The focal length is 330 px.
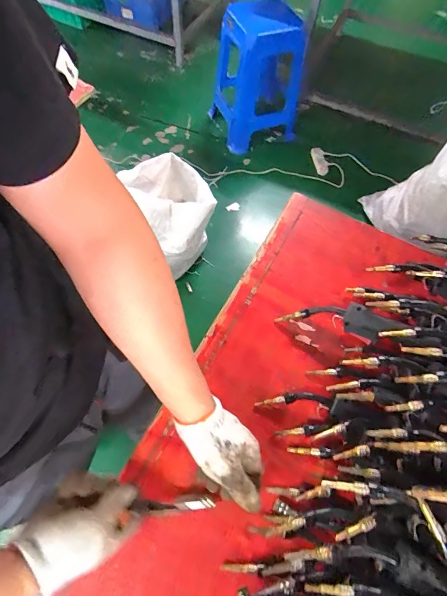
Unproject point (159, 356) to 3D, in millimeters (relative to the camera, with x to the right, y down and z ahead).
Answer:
(-68, 62, 353)

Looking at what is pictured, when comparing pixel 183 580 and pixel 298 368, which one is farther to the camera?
pixel 298 368

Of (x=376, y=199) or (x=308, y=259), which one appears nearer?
(x=308, y=259)

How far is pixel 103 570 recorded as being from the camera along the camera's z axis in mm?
437

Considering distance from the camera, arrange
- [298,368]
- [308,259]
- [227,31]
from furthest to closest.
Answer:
[227,31]
[308,259]
[298,368]

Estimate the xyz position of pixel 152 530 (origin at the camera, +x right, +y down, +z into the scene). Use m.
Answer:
(-0.099, 0.324, 0.463)

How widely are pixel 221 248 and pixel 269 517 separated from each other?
121.1 cm

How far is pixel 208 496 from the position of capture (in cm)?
46.5

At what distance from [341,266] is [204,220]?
767 mm

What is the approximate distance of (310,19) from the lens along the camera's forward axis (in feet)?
6.338

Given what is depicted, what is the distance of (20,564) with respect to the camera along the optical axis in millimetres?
338

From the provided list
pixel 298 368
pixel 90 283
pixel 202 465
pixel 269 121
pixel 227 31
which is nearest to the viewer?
pixel 90 283

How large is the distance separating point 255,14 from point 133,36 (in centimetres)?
118.3

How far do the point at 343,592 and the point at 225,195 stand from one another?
161.3 centimetres

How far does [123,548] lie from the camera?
45.1cm

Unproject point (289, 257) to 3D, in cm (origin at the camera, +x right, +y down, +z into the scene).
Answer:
(13.2, -8.2, 66.8)

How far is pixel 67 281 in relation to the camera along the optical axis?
1.105ft

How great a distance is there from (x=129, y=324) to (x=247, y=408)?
282mm

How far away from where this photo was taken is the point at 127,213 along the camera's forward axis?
0.968ft

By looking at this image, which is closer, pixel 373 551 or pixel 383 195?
pixel 373 551

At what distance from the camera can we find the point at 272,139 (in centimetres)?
190.0

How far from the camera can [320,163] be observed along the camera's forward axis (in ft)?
5.735
